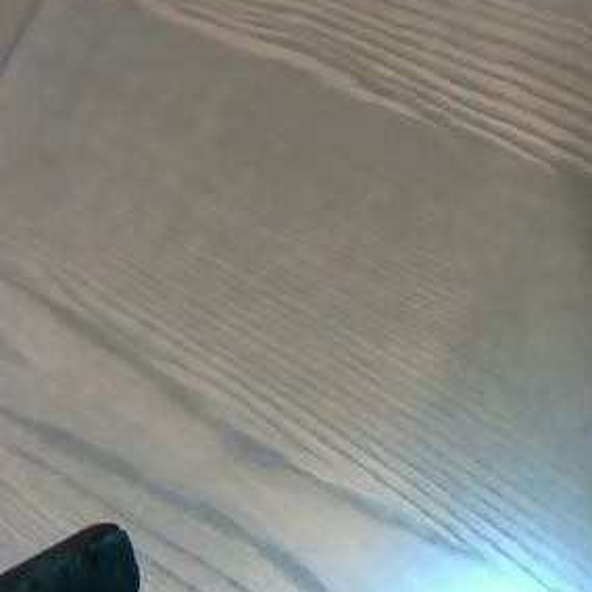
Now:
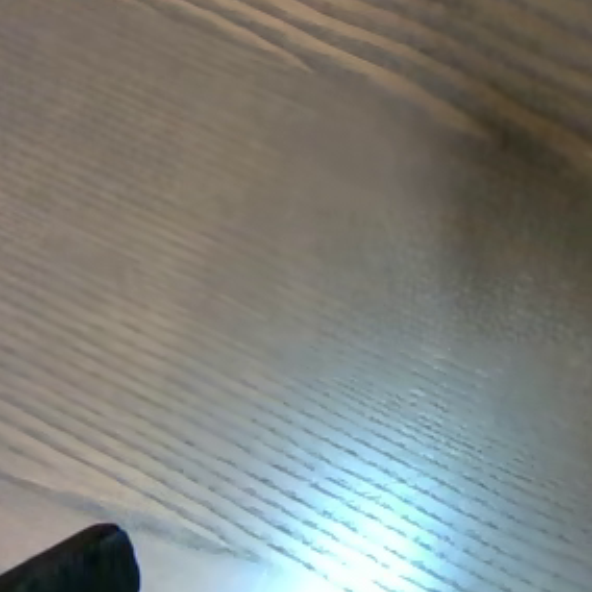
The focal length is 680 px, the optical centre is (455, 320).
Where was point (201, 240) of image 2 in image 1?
[465, 297]
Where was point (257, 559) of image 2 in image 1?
[483, 559]
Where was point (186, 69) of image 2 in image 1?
[466, 173]
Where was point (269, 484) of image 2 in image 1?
[500, 496]
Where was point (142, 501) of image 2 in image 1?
[397, 499]
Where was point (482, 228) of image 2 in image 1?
out of view
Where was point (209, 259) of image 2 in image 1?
[470, 312]
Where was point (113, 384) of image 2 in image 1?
[385, 403]
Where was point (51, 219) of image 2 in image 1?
[354, 276]
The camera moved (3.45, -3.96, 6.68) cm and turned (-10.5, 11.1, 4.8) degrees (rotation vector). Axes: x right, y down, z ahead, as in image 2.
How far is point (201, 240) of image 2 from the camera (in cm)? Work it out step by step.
Match in image 1: (465, 297)
Lens distortion: small
Corrected for the turn = (465, 297) rotated by (10.5, -11.1, -4.8) degrees = (323, 173)
Shift in x = 323 - 201 = 122 px
Pixels from centre = 323 - 455 = -132 px
Depth = (focal length * move right - pixels from centre * move ahead) / shift = (680 * 3.45 - (-132) * 6.68) / 122 = (2346 - (-881.76)) / 122 = 3227.76 / 122 = 26.5 cm
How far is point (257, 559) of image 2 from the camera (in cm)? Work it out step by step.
Match in image 1: (483, 559)
Lens distortion: small
Corrected for the turn = (483, 559) rotated by (10.5, -11.1, -4.8) degrees = (366, 430)
Shift in y = 430 - 559 = -129 px
Pixels from centre = 430 - 320 = 110 px
Depth = (focal length * move down - pixels from centre * move ahead) / shift = (680 * (-3.96) - 110 * 6.68) / (-129) = (-2692.8 - 734.8) / (-129) = -3427.6 / (-129) = 26.6 cm
